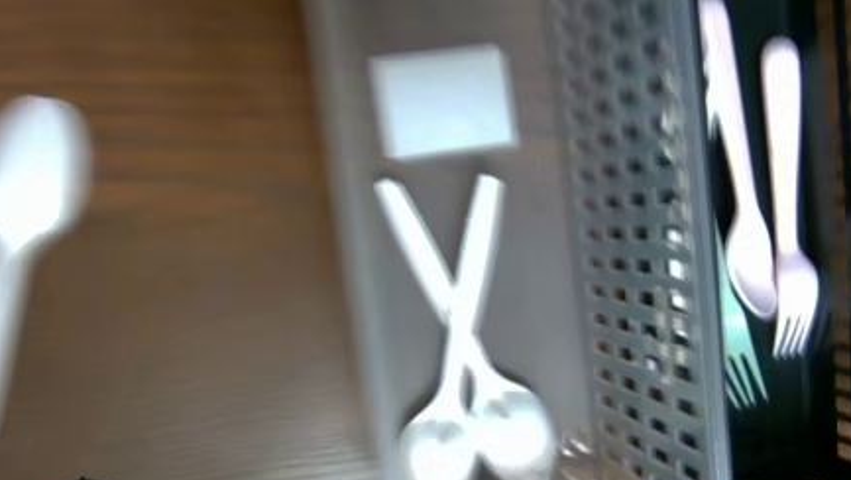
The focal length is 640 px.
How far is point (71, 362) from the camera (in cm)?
27.8
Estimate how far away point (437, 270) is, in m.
0.300
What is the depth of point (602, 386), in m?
0.307
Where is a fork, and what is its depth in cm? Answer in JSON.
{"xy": [783, 65], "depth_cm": 30.7}
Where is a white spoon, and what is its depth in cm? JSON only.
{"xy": [26, 183], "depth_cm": 26.5}
